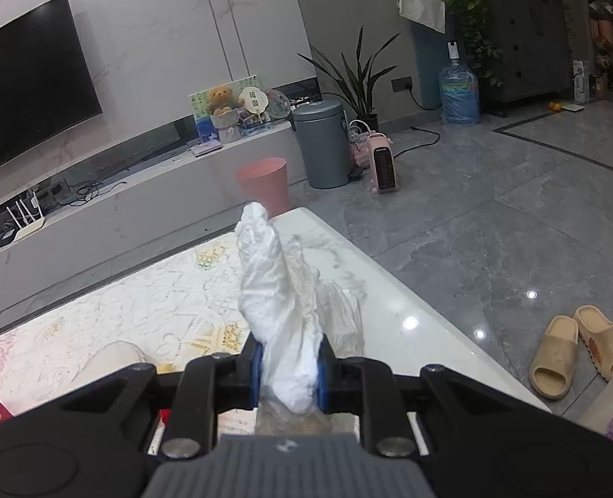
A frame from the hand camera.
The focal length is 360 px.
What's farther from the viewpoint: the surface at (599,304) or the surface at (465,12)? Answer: the surface at (465,12)
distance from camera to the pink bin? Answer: around 4.7 feet
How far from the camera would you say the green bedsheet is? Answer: not in view
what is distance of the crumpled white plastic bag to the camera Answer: around 0.4 feet
